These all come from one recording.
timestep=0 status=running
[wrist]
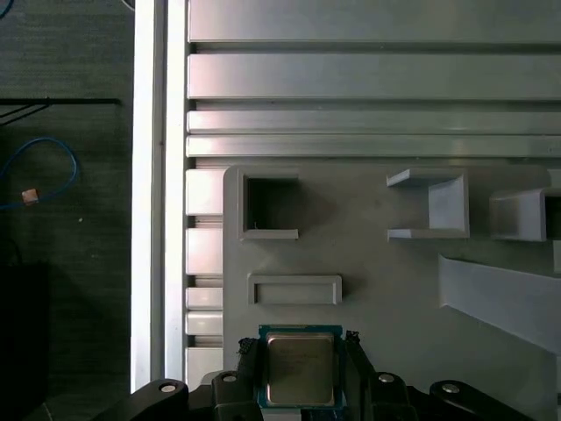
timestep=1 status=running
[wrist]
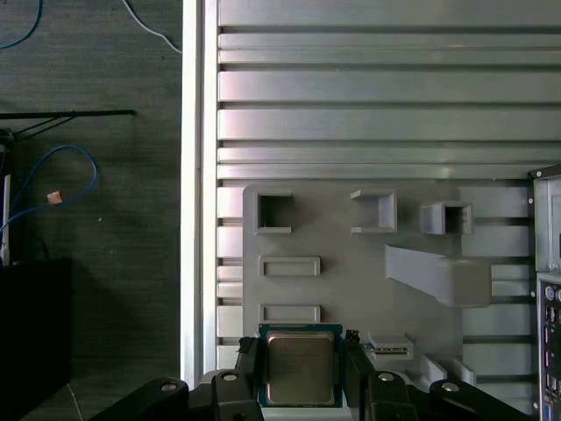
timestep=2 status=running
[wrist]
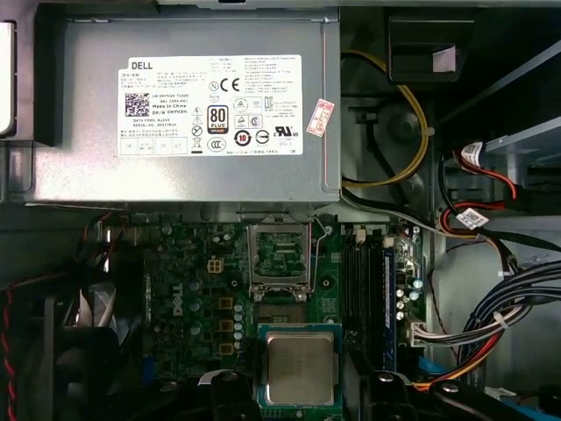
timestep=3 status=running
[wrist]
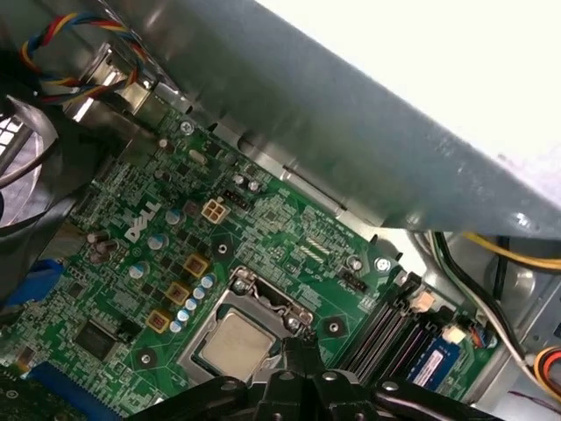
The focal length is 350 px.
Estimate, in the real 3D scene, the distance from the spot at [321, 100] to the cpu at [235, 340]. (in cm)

Around 14.9 centimeters, point to point.

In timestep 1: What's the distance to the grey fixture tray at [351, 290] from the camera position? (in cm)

Around 34.2 centimeters.

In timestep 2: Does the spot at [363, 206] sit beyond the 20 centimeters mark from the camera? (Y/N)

Y

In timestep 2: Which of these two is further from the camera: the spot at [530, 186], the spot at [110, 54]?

I think the spot at [530, 186].

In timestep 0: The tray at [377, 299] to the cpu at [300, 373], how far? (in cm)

~9.7 centimeters

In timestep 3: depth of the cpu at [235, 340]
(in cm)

Looks like 18.7 centimeters.

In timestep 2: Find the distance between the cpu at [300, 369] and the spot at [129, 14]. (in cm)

Around 16.9 centimeters, point to point.

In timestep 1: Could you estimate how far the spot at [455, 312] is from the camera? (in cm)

That's 34.3 centimeters.

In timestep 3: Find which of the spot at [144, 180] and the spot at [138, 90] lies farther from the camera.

I think the spot at [144, 180].

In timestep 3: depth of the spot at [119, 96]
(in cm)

Somewhere near 16.5 centimeters.

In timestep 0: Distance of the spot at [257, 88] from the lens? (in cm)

I'd estimate 23.6 centimeters.

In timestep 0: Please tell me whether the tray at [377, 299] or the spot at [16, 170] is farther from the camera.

It's the spot at [16, 170].

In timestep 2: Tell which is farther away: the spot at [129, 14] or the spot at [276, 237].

It's the spot at [276, 237].

